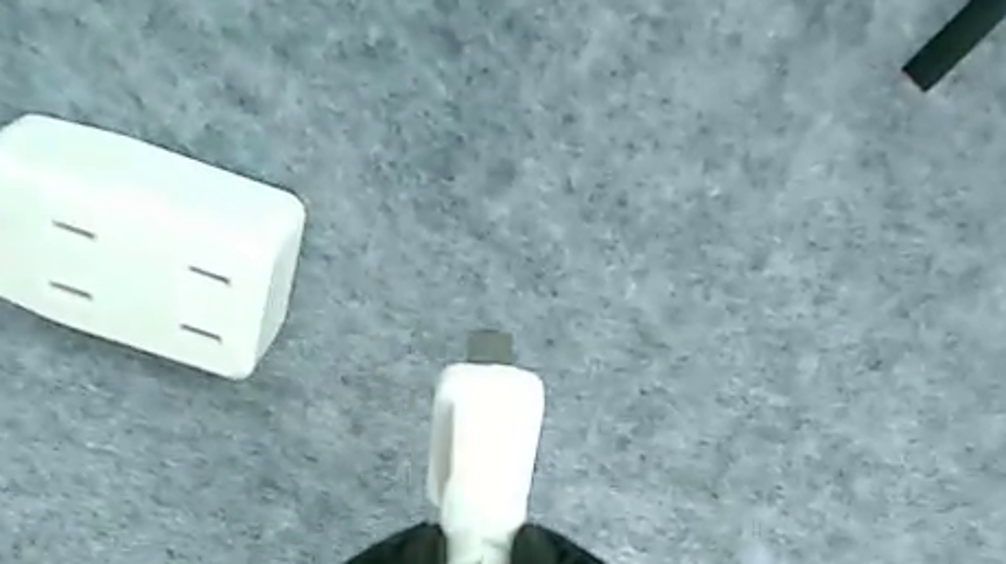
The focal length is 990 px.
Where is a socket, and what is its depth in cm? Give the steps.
Pixel: (130, 250)
Edges: (86, 330), (146, 143)
Span in the image = sqrt((146 - 86)^2 + (330 - 143)^2) = 196 px
Real span ≈ 3.4 cm
Distance = focal length * real span / span in the image = 990 * 3.4 / 196 = 17.2 cm
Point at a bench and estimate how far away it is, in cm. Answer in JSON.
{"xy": [937, 405], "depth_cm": 19.7}
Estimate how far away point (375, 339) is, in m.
0.194
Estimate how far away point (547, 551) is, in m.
0.125
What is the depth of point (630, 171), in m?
0.172
